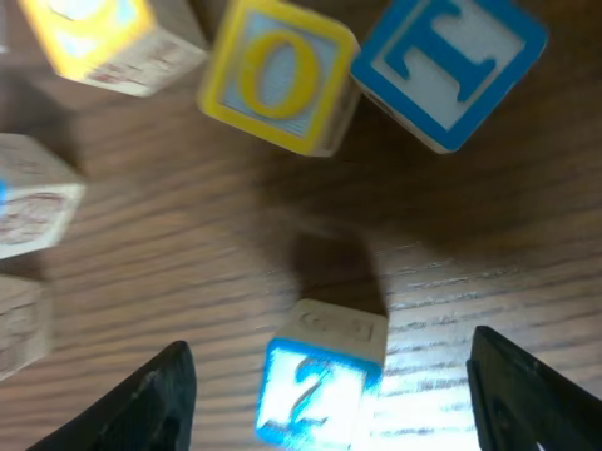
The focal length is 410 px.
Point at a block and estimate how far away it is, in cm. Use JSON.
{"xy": [324, 363], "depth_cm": 10.0}
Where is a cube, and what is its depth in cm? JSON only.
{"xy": [4, 192], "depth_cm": 11.4}
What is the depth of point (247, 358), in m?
0.139
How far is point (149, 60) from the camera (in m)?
0.112
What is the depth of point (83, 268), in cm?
14.8
